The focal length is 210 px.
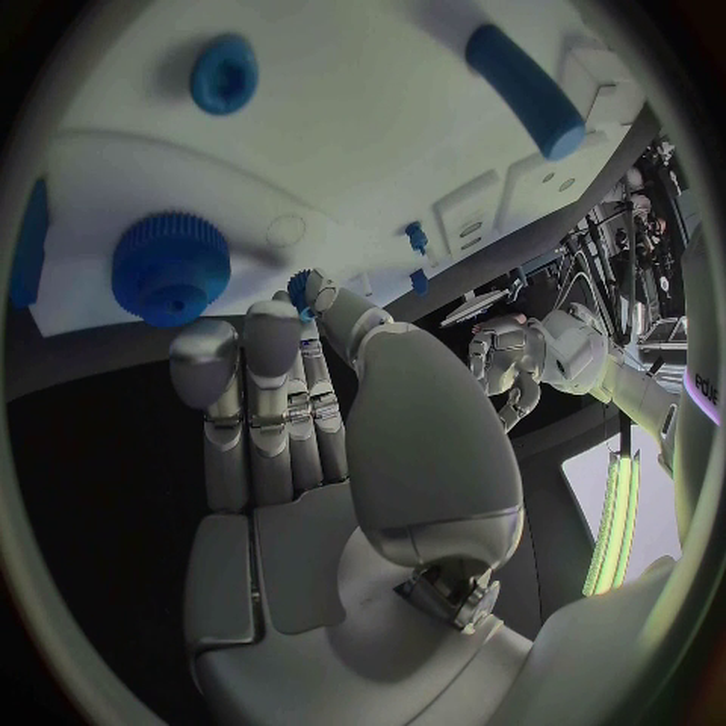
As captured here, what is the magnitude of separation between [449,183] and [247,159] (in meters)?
0.109

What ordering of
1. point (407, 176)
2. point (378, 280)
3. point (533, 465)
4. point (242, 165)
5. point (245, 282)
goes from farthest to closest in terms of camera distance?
point (533, 465), point (378, 280), point (245, 282), point (407, 176), point (242, 165)

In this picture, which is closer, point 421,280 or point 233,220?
point 233,220

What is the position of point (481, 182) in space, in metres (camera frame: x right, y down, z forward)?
(0.083, -0.097, 0.101)

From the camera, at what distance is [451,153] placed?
0.075m

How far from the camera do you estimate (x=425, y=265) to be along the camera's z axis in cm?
21.5

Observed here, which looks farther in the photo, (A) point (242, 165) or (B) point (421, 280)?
(B) point (421, 280)

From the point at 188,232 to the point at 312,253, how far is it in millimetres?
75

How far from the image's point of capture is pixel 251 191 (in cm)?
6.2

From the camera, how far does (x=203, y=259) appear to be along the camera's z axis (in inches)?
2.55

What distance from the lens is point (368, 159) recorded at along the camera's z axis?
0.069 m

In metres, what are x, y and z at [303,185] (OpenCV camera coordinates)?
(-0.022, -0.058, 0.070)

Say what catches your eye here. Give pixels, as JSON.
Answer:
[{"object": "toothed gear", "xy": [170, 268]}]

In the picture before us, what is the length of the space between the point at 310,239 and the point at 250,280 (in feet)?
0.140

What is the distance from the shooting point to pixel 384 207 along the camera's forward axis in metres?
0.104

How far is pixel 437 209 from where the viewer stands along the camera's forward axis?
121 mm

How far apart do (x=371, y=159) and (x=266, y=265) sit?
0.243 feet

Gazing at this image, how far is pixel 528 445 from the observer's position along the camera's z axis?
88.76 inches
